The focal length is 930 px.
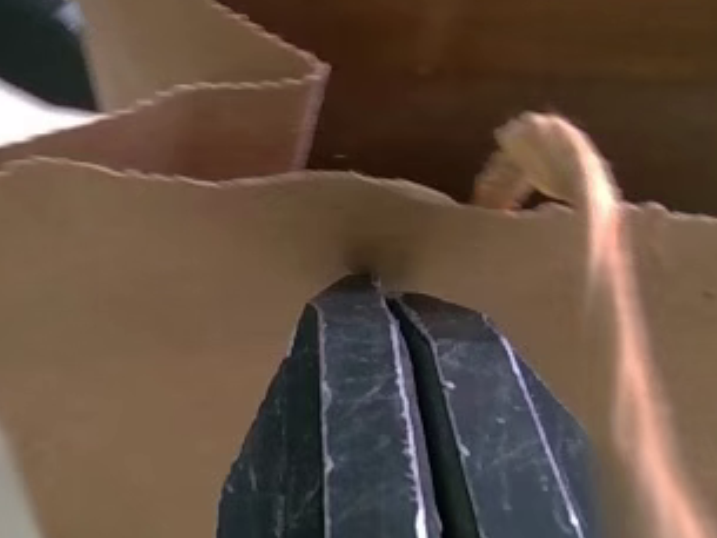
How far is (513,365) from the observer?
75 millimetres

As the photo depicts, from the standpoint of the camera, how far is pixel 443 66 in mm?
139

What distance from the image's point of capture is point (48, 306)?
0.341ft

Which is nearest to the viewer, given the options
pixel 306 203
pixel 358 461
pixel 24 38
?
pixel 358 461

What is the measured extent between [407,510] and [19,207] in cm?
5.3

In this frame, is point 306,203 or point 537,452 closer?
point 537,452

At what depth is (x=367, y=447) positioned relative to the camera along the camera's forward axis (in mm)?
66

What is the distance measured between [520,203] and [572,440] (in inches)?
1.46

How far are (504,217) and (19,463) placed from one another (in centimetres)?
7.7

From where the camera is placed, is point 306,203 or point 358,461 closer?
point 358,461

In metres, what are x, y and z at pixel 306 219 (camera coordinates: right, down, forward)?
(-0.005, -0.005, 0.093)

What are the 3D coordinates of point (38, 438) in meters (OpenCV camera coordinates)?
(-0.043, 0.023, 0.123)

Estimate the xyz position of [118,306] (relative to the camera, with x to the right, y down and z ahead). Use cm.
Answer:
(-2.7, 0.4, 10.4)

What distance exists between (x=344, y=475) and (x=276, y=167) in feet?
0.16

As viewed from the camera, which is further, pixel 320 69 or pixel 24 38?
pixel 24 38

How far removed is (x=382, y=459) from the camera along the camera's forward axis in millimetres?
65

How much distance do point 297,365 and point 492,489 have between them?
20 mm

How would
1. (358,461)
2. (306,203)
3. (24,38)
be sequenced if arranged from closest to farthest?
(358,461) < (306,203) < (24,38)

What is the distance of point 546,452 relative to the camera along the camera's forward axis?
0.07 meters

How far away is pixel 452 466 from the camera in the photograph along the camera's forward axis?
6.5 cm

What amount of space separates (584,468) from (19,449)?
0.284 feet

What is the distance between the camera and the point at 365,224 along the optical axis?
9.3cm

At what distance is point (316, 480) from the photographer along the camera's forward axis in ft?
0.21
